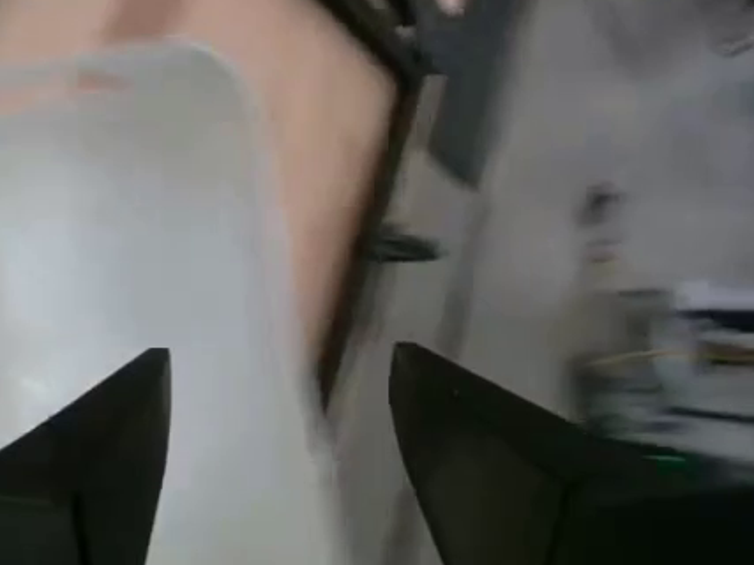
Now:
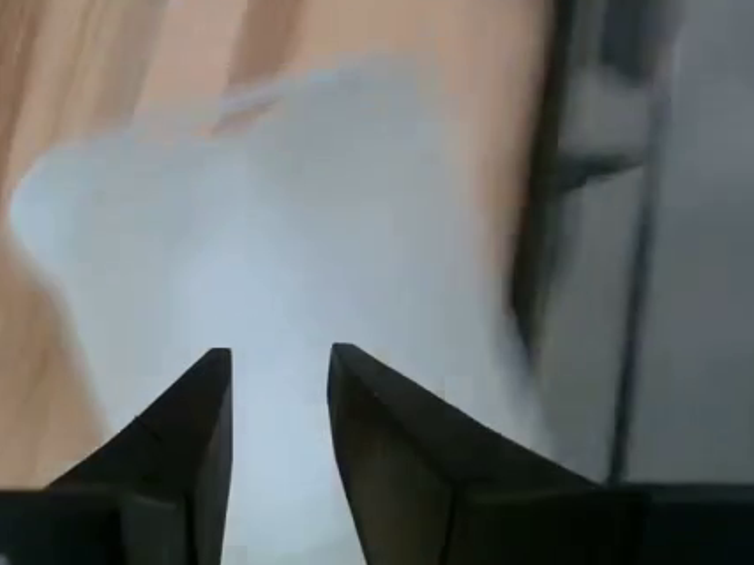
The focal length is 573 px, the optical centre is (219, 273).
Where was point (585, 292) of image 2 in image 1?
hidden
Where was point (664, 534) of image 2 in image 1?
on the gripper
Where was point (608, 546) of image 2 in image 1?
on the gripper
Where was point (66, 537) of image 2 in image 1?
on the gripper
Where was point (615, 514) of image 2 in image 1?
on the gripper
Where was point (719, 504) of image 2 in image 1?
on the gripper
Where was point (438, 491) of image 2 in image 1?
on the gripper
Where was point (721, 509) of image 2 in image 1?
on the gripper
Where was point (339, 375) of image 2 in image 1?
on the gripper
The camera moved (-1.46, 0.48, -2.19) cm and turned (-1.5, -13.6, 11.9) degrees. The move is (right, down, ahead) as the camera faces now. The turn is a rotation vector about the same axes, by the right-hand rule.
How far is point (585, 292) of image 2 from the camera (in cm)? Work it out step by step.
Match in image 1: hidden, so can't triangulate
Estimated depth ≈ 34.5 cm
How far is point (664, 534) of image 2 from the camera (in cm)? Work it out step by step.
Match in image 1: it moves with the camera, so can't triangulate
Estimated depth ≈ 3.4 cm
